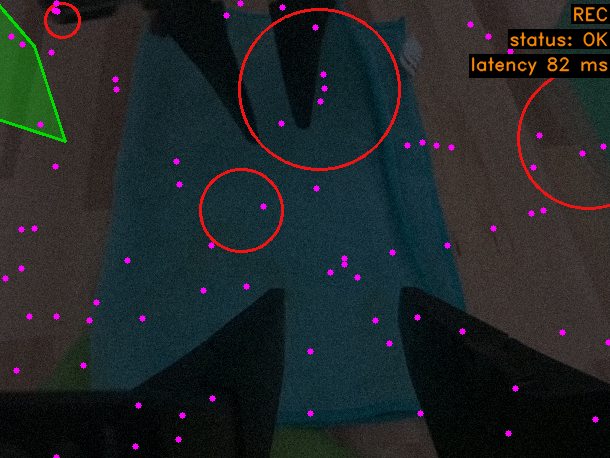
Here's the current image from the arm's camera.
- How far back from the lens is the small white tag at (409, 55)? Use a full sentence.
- From the look of it, the small white tag at (409, 55) is 32.1 cm from the camera.
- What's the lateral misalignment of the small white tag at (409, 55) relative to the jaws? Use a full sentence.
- With respect to the gripper tips, the lateral displacement of the small white tag at (409, 55) is 7.3 cm to the right.
